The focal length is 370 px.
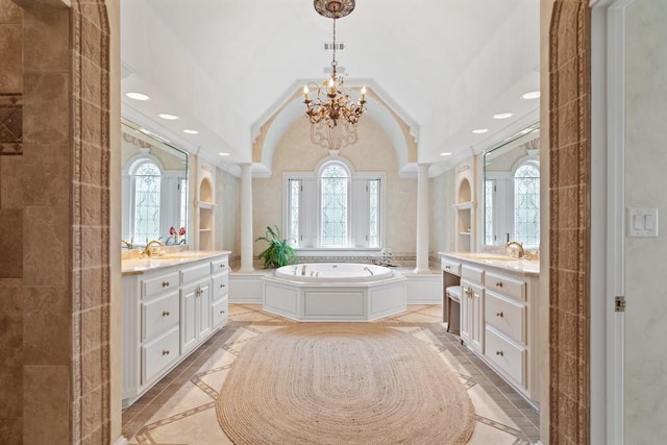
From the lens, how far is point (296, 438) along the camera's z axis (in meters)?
2.13

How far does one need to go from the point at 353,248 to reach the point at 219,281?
335cm

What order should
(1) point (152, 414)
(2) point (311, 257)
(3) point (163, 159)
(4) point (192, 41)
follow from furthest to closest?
(2) point (311, 257)
(3) point (163, 159)
(4) point (192, 41)
(1) point (152, 414)

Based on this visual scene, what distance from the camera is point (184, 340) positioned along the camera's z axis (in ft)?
10.7

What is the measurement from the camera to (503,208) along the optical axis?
13.4ft

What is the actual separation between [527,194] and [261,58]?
3219 millimetres

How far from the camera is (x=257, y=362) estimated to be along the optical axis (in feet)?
10.8

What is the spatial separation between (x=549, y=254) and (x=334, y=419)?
5.28ft

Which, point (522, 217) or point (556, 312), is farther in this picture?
point (522, 217)

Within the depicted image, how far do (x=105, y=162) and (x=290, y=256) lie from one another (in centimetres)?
502

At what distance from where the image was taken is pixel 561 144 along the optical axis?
1.69 m

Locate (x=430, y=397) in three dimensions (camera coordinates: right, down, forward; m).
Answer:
(0.70, 1.25, 2.64)

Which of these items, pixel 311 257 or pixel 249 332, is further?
pixel 311 257

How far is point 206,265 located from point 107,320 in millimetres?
2016

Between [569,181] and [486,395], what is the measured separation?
1.80 metres

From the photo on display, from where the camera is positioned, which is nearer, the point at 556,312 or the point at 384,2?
the point at 556,312

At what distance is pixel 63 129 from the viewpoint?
1.54m

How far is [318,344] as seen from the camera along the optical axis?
12.4 feet

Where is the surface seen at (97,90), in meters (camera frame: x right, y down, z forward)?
(-1.08, -0.60, 1.68)

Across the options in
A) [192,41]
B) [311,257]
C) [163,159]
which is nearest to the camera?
[192,41]

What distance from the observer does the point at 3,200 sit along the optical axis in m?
1.66

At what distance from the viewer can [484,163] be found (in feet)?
15.3

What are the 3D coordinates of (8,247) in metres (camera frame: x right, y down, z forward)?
(-1.45, 0.11, 1.65)
